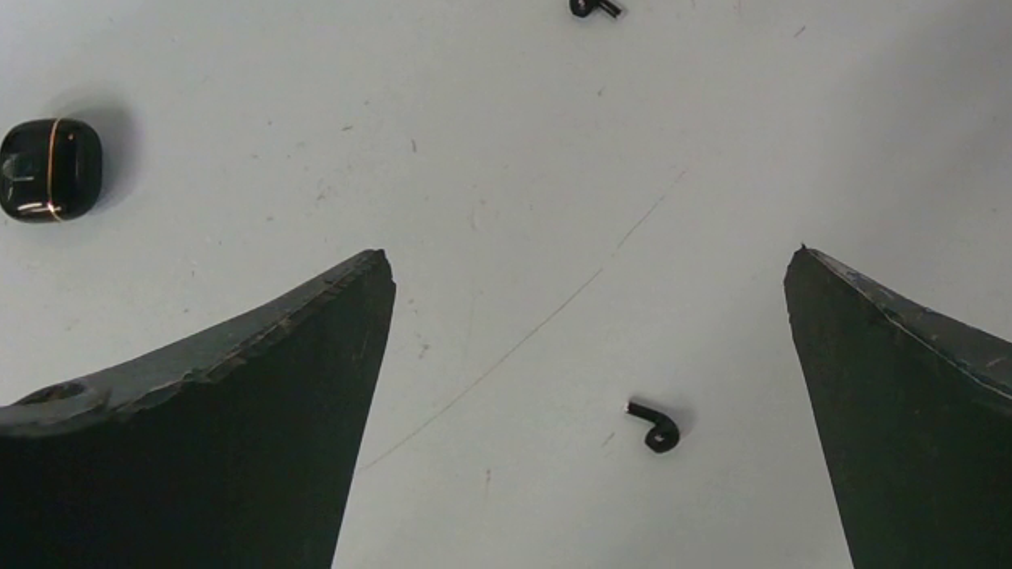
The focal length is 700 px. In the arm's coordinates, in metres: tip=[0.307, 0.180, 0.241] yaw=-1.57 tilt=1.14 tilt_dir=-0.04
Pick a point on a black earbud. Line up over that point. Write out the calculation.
Black earbud: at (663, 435)
Going straight down, the gripper lands at: (550, 322)
Offset right in the picture ≈ 0.058 m
Offset up in the picture ≈ -0.057 m
Picture right, in the arm's axes = (cos(yaw), sin(yaw)) = (cos(-1.57), sin(-1.57)) = (0.001, -1.000)
Picture up, in the arm's axes = (-sin(yaw), cos(yaw)) = (1.000, 0.001)
Move = offset right · picture right + offset up · picture up = 0.058 · (0.001, -1.000) + (-0.057) · (1.000, 0.001) = (-0.057, -0.058) m
Target = tip + move = (0.307, 0.180) + (-0.057, -0.058) = (0.250, 0.122) m
Length of the move = √((-0.057)² + (-0.058)²) = 0.081 m
Lined up already (within 0.02 m)? 0.081 ≥ 0.02, so no
